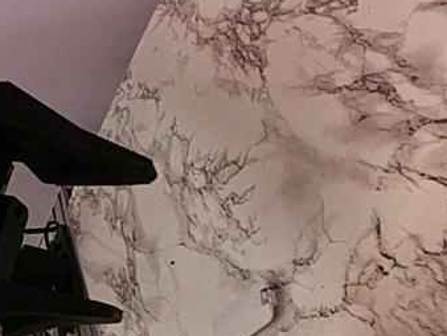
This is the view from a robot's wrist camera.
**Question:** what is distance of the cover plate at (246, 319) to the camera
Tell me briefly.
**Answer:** Close to 25.9 cm.

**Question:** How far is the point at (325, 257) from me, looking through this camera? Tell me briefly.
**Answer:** Roughly 22.9 cm from the viewpoint.

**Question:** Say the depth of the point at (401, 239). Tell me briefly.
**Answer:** I'd say 19.5 cm.

